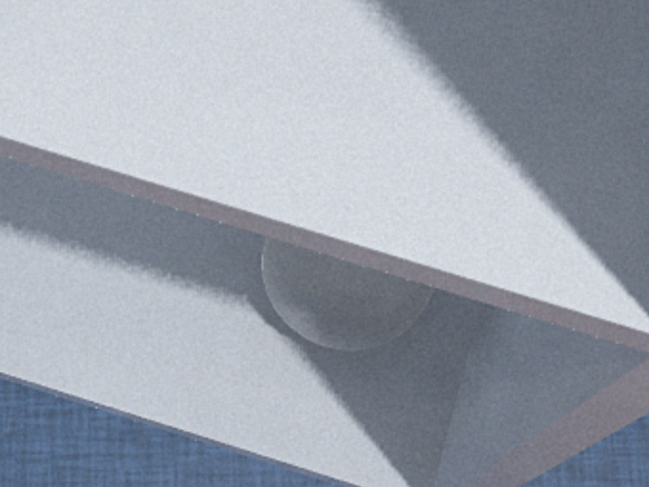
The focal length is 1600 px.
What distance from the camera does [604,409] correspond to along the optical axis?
0.35 metres

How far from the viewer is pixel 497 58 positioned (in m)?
0.30

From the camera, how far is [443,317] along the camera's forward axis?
55.2cm

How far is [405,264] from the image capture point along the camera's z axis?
0.29m

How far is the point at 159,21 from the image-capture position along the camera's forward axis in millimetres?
299

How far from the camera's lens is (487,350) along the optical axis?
509 millimetres

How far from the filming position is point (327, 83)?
11.76 inches

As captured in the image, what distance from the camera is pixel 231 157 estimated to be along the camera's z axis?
0.29 metres

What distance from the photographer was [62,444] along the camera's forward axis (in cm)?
53.7
